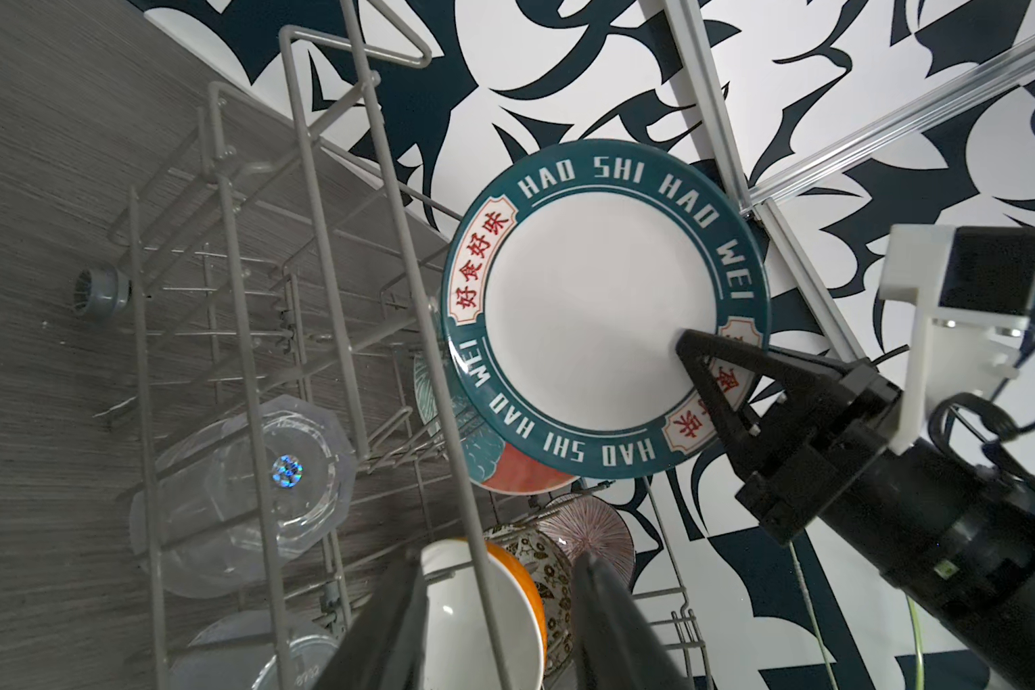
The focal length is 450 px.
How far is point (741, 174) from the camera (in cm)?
74.8
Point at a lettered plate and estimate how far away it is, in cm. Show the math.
Position in the image: (603, 254)
Endpoints: (520, 451), (679, 161)
Apparent size = √((679 - 520)² + (451 - 161)²) = 331 px
Actual size ≈ 19.8 cm
Depth = focal length × actual size / apparent size = 450 × 19.8 / 331 = 26.9 cm
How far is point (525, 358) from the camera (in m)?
0.318
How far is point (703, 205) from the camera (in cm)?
26.8
